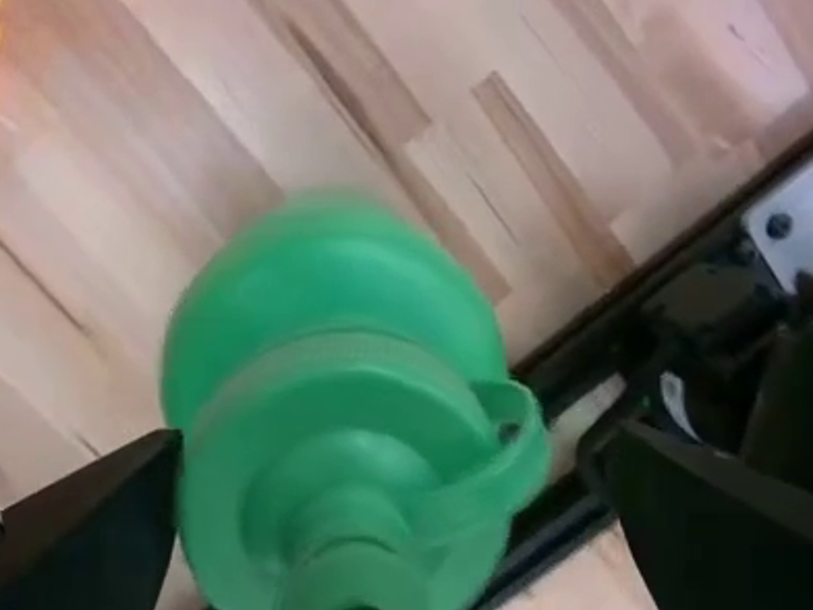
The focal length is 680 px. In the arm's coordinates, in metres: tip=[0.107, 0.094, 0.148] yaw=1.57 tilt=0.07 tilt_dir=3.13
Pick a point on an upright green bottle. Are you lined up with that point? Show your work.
Upright green bottle: at (334, 467)
Spot straight below the gripper: (415, 467)
Error right in the picture ≈ -0.012 m
Error up in the picture ≈ 0.005 m
Picture right, in the arm's axes = (cos(yaw), sin(yaw)) = (cos(1.57), sin(1.57)) = (0.001, 1.000)
Picture up, in the arm's axes = (-sin(yaw), cos(yaw)) = (-1.000, 0.001)
Move = error right × picture right + error up × picture up = -0.012 × (0.001, 1.000) + 0.005 × (-1.000, 0.001) = (-0.005, -0.012) m
Target = tip + move = (0.107, 0.094) + (-0.005, -0.012) = (0.102, 0.082) m
Length of the move = √((-0.005)² + (-0.012)²) = 0.013 m
Lined up (within 0.02 m)? 0.013 < 0.02, so yes
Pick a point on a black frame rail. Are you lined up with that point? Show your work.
Black frame rail: at (664, 291)
Spot straight below the gripper: (415, 467)
Error right in the picture ≈ 0.096 m
Error up in the picture ≈ 0.003 m
Picture right, in the arm's axes = (cos(yaw), sin(yaw)) = (cos(1.57), sin(1.57)) = (0.001, 1.000)
Picture up, in the arm's axes = (-sin(yaw), cos(yaw)) = (-1.000, 0.001)
Move = error right × picture right + error up × picture up = 0.096 × (0.001, 1.000) + 0.003 × (-1.000, 0.001) = (-0.003, 0.096) m
Target = tip + move = (0.107, 0.094) + (-0.003, 0.096) = (0.104, 0.190) m
Length of the move = √((-0.003)² + 0.096²) = 0.096 m
Lined up (within 0.02 m)? 0.096 ≥ 0.02, so no
